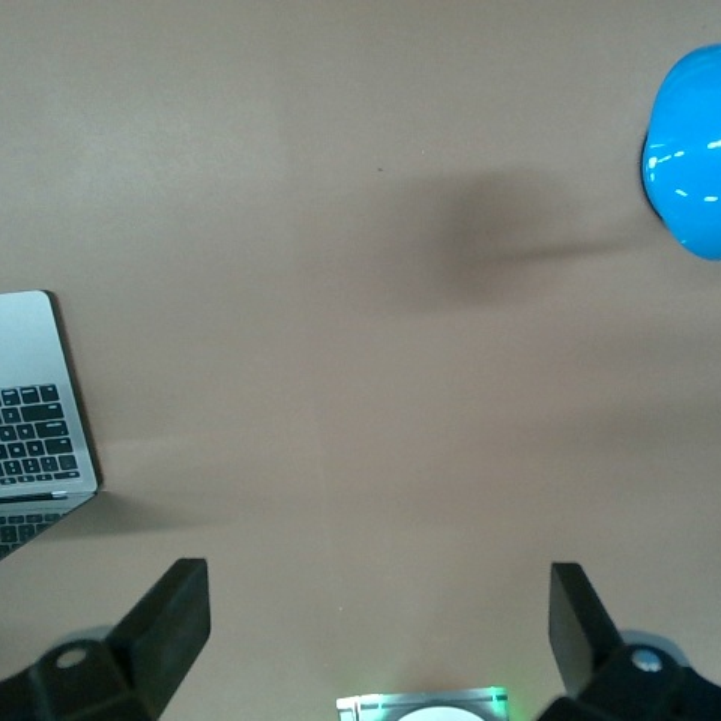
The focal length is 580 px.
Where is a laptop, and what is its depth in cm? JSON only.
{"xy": [17, 457], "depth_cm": 58.4}
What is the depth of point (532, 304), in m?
0.563
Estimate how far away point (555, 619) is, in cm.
14.0
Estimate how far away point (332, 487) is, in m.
0.606
